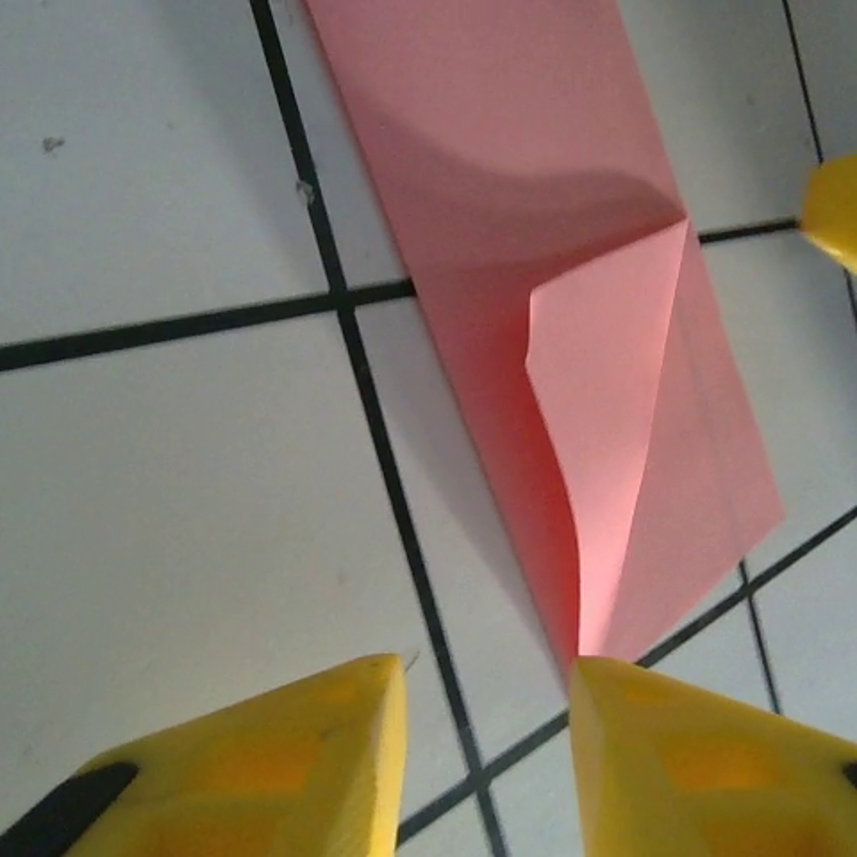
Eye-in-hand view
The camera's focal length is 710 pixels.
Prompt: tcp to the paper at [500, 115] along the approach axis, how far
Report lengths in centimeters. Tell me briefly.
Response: Approx. 11.0cm.

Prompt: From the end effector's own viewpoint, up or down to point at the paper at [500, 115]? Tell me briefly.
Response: Camera frame says up.

